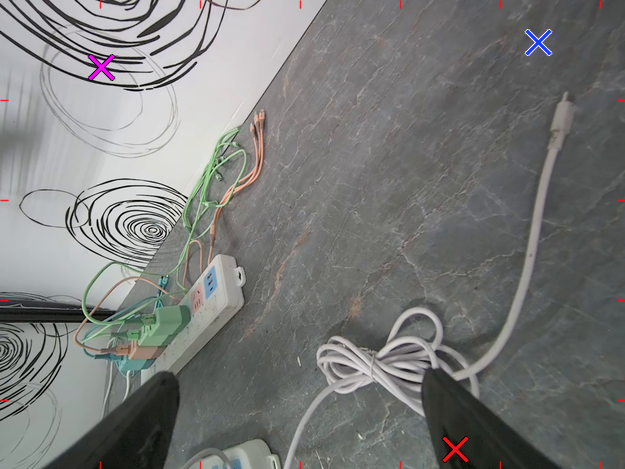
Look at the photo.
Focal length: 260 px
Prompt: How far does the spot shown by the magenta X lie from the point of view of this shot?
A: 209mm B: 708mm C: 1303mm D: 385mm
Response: D

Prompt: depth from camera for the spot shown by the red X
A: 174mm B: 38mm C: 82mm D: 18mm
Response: C

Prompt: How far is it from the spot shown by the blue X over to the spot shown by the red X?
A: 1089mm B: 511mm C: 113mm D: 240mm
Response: D

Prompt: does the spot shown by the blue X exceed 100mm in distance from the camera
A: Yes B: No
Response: A

